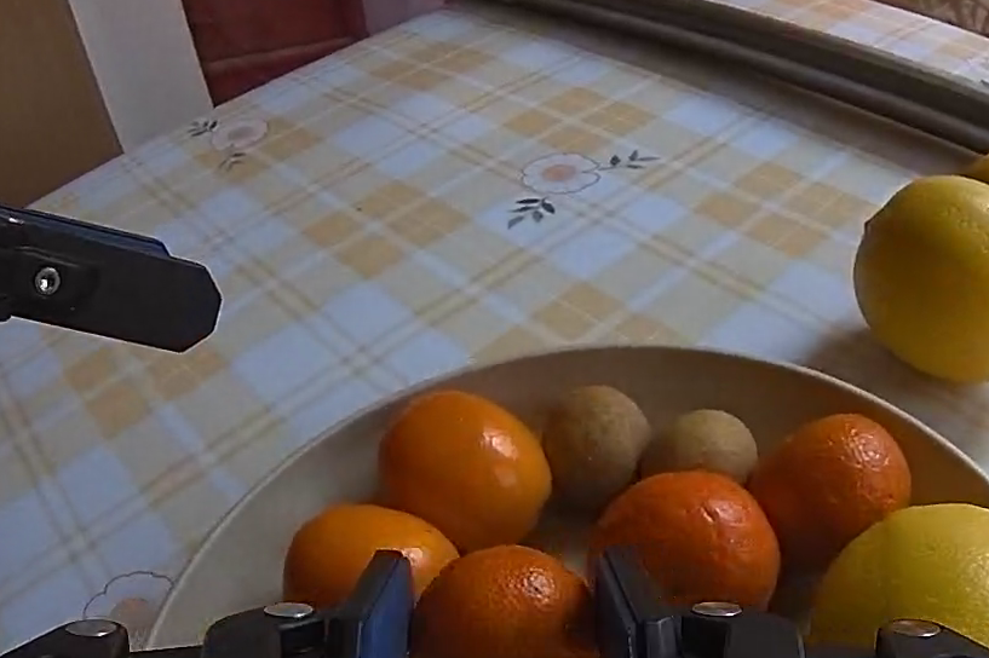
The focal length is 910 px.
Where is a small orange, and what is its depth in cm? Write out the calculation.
Pixel: (702, 536)
Edges: (619, 496), (776, 581)
Span in pixels = sqrt((776 - 619)^2 + (581 - 496)^2) = 179 px
Actual span: about 3.6 cm
Depth = focal length * actual span / span in pixels = 910 * 3.6 / 179 = 18.3 cm
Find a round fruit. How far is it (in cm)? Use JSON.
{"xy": [958, 284], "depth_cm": 21.5}
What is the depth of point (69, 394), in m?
0.287
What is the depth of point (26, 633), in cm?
21.6
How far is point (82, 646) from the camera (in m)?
0.084
